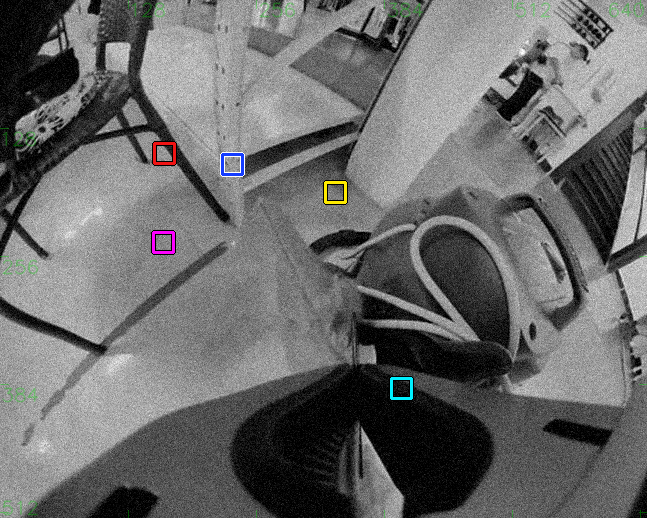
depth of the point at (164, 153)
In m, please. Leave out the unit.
0.563

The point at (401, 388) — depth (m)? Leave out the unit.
0.070

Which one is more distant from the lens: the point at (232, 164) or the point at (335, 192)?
point at (335, 192)

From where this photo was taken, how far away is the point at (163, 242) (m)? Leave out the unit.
0.456

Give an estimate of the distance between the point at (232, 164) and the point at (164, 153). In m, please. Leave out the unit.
0.418

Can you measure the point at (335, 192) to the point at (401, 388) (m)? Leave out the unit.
0.673

